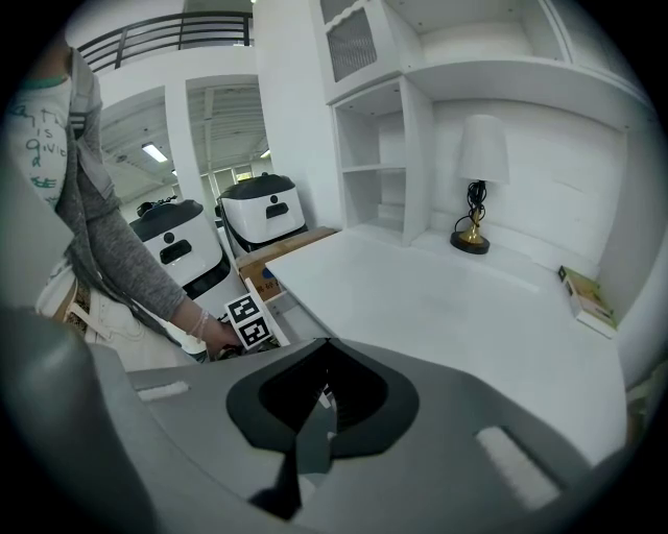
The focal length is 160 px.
If I'm looking through this camera, how far away is the spot at [236, 167]? Give it in meters. Number only.
4.532

Report the depth value at the spot at [383, 284]. Give it in meters. Number only.
0.346

How far off is the spot at [353, 160] from whoever took this picture? Give it in meters. Number only.
0.553

Range to the spot at [302, 305]? Give it in meters. Number only.
0.329

